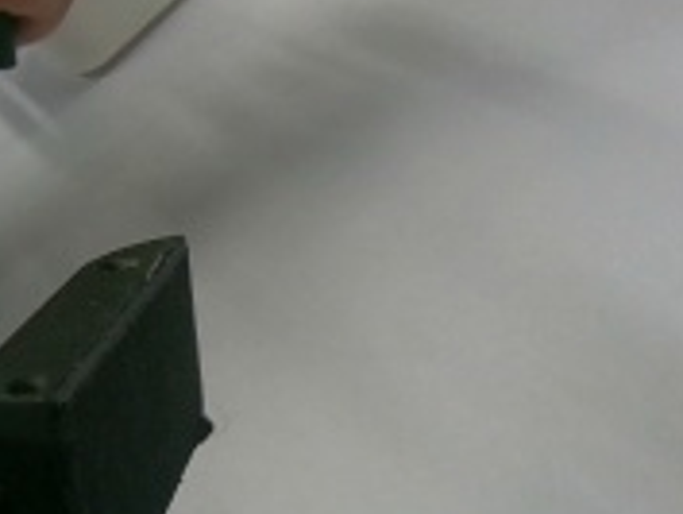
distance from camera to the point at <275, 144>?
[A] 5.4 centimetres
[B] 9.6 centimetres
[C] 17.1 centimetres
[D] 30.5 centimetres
[D] 30.5 centimetres

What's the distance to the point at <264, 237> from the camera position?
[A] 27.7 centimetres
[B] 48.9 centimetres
[A] 27.7 centimetres

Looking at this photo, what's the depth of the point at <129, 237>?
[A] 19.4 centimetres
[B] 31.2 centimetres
[B] 31.2 centimetres

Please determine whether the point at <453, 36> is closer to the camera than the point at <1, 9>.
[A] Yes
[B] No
[B] No

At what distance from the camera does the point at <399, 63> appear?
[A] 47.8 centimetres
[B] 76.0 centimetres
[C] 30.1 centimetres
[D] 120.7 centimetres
[C] 30.1 centimetres

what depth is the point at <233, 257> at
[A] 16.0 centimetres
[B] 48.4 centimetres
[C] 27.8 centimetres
[C] 27.8 centimetres

